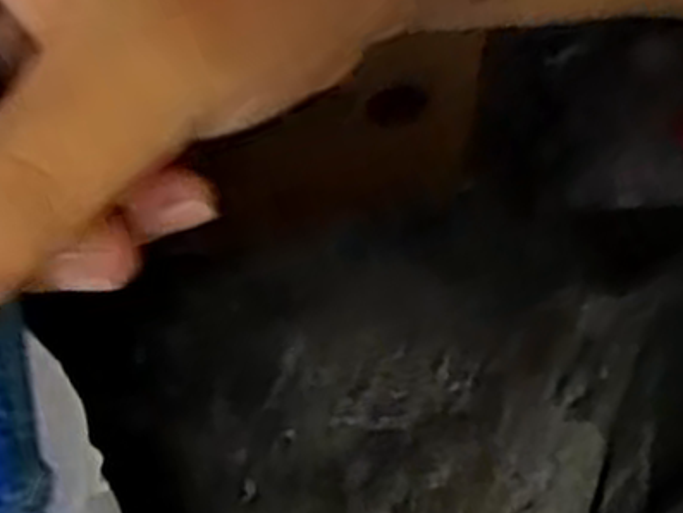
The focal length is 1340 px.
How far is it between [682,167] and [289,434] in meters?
0.763

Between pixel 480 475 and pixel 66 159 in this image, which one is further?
pixel 480 475

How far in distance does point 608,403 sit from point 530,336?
0.136 feet

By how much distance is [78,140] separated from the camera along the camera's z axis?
0.204m

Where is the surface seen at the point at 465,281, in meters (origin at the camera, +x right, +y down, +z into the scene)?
(0.043, 0.009, 0.474)

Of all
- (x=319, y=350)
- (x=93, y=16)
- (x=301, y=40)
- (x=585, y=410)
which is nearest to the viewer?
(x=93, y=16)

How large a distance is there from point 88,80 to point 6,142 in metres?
0.016

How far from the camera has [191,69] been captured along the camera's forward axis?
0.685 feet

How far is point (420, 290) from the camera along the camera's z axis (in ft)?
1.563

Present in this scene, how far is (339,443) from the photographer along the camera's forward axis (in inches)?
17.48

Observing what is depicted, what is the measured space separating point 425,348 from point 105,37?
0.274 m

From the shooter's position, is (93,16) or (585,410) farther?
(585,410)

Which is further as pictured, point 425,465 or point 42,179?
point 425,465

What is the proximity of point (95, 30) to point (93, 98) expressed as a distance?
0.010m

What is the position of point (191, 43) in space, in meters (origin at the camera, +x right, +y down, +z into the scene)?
(-0.023, -0.033, 0.207)

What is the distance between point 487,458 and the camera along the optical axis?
42.0cm

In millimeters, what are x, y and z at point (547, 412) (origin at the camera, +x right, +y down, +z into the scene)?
(63, 47, 414)

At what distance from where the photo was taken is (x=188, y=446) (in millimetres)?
454

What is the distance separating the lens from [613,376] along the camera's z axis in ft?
1.336

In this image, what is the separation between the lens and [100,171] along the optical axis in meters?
0.207

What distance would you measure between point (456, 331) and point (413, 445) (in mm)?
44

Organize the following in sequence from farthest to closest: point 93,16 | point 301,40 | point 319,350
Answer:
point 319,350, point 301,40, point 93,16

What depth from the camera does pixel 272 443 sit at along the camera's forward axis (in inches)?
17.58
